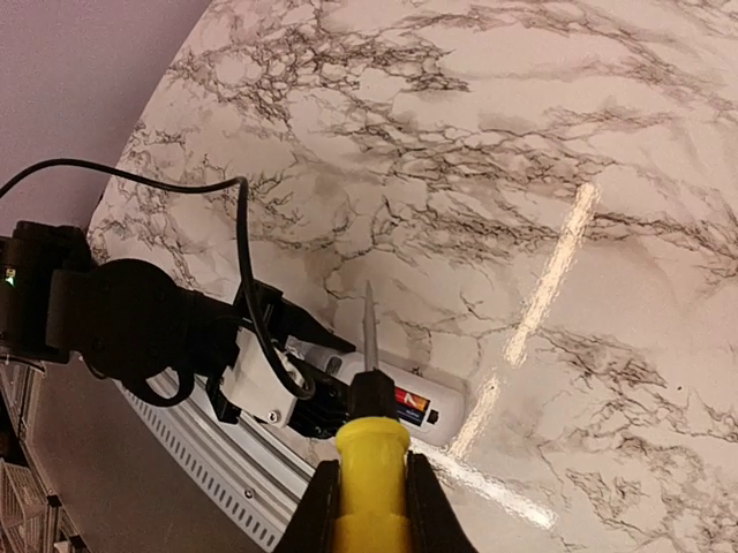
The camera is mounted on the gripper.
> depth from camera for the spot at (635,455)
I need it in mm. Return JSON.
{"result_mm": 230}
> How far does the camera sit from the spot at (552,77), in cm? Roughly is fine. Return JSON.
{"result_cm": 31}
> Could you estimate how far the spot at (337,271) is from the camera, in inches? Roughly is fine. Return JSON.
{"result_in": 14}
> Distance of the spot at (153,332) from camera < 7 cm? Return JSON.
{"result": false}
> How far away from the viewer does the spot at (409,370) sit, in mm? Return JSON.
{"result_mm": 321}
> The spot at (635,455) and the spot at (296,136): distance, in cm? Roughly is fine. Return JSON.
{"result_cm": 44}
